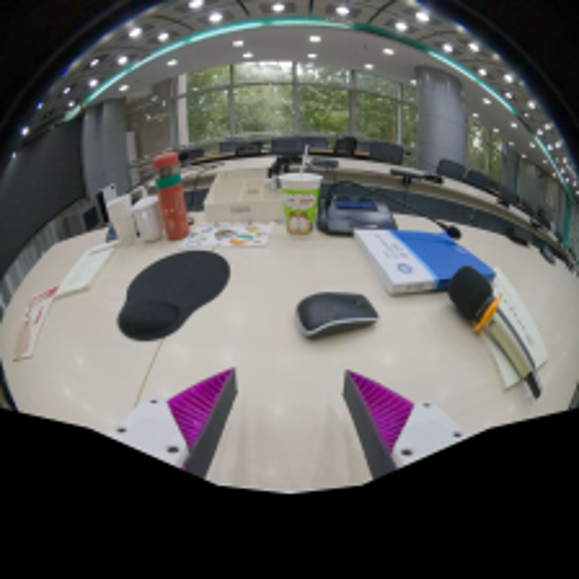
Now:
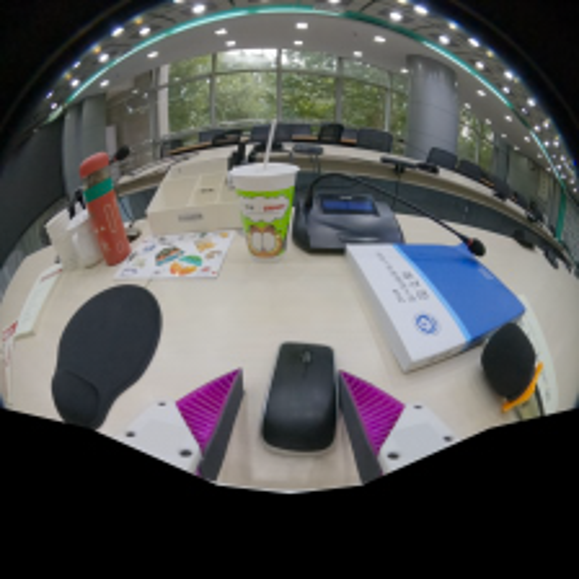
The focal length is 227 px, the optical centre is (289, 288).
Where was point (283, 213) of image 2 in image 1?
[312, 205]
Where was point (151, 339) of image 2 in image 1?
[223, 277]
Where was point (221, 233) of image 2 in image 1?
[264, 222]
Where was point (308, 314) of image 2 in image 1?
[329, 265]
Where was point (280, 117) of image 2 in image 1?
[296, 129]
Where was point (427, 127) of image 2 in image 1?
[436, 139]
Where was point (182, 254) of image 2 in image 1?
[236, 233]
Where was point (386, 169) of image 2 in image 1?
[395, 180]
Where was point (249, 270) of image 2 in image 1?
[288, 243]
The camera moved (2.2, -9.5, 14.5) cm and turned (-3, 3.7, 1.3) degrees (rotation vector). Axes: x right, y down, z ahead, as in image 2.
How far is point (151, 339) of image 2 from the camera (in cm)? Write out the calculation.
In image 1: (223, 277)
Lens distortion: too large to triangulate
Depth ≈ 22.0 cm
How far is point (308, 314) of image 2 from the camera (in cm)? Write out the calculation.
In image 1: (329, 265)
Lens distortion: small
Corrected for the turn = (329, 265) rotated by (3, -3.7, -1.3) degrees = (314, 252)
Shift in y = 252 - 314 = -62 px
Pixels from centre = 252 - 288 = -36 px
Depth = (focal length × move down - pixels from centre × move ahead) / shift = (227 × (-9.5) - (-36) × 14.5) / (-62) = (-2156.5 - (-522)) / (-62) = -1634.5 / (-62) = 26.4 cm
